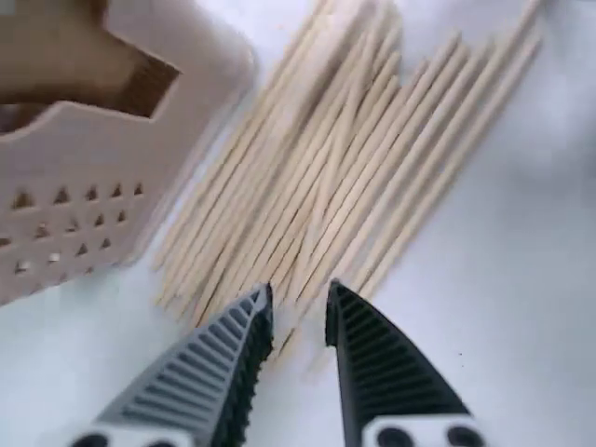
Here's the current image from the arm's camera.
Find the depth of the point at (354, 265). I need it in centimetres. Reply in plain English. Its depth is about 21.4 cm.
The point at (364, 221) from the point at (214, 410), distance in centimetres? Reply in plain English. About 14.3 cm apart.
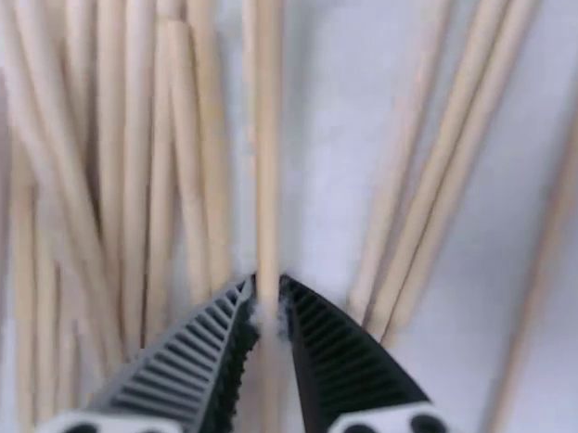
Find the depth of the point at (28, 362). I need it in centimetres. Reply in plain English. Its depth is about 13.6 cm.
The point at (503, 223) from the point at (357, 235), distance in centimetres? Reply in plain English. About 3.9 cm apart.
